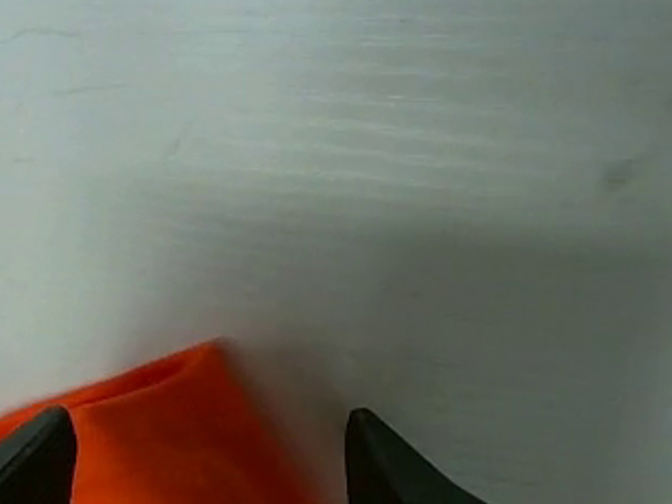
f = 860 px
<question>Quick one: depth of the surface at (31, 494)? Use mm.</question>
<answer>It's roughly 113 mm from the lens.</answer>
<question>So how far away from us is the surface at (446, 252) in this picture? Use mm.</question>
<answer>About 126 mm.</answer>
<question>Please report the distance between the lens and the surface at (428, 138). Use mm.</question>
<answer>Estimated at 120 mm.</answer>
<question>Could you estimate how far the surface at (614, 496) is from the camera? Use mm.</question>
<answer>Estimated at 135 mm.</answer>
